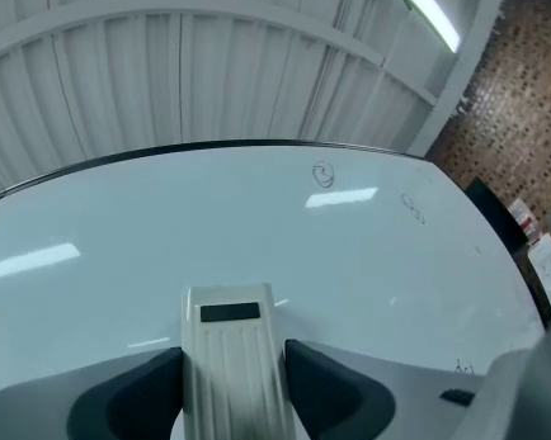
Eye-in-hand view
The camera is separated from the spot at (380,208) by 274mm.
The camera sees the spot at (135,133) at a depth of 1012mm.
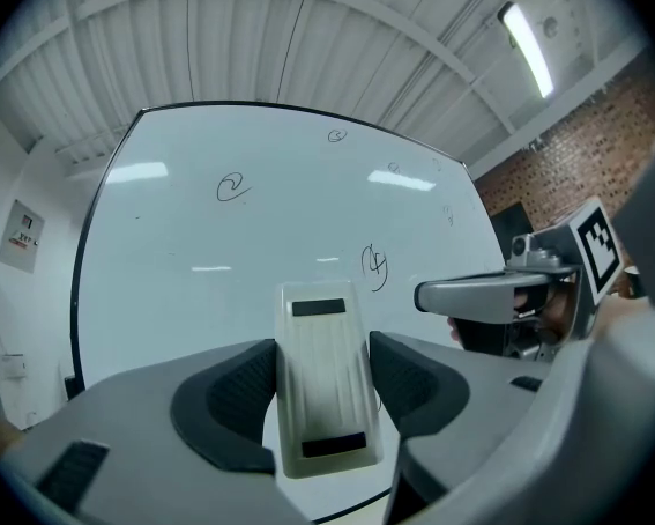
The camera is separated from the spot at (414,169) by 436mm.
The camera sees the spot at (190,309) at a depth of 182mm.
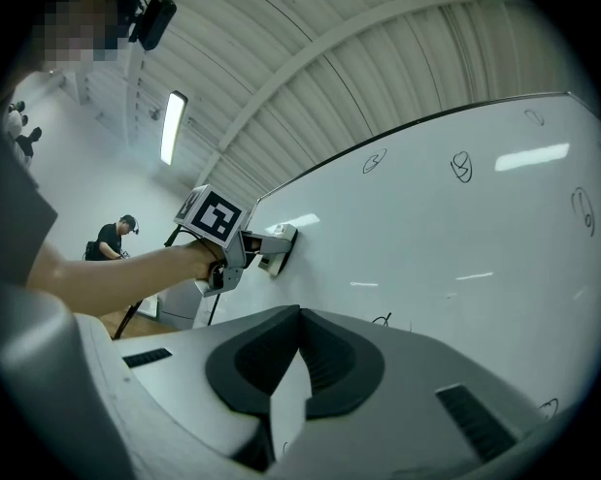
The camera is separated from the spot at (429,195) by 163mm.
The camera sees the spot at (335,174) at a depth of 343mm.
